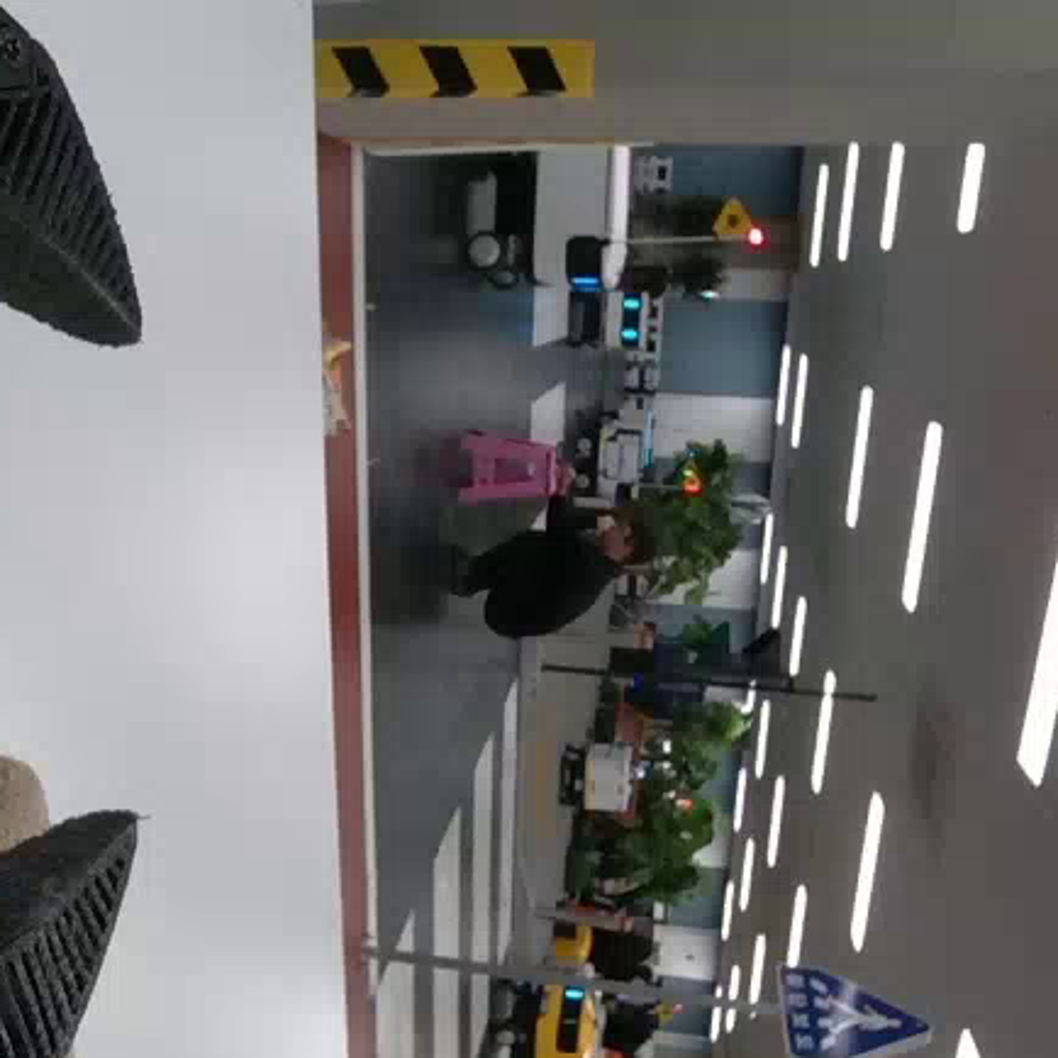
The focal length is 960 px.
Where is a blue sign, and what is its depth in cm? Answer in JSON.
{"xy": [839, 1029], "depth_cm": 324.8}
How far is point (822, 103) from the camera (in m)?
2.059
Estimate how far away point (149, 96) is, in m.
0.379
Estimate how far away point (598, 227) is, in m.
4.285
